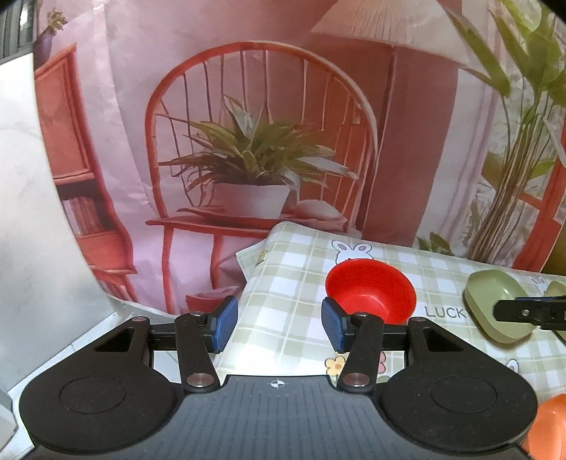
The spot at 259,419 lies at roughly 1.8 in from the camera.
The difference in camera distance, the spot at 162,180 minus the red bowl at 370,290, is 5.4 in.
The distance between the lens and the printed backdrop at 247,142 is 16.1 in.
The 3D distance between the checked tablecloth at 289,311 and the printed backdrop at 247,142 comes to 10.5 in.
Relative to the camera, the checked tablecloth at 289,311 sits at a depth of 12.2 in.
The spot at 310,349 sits 10.4 in from the camera.
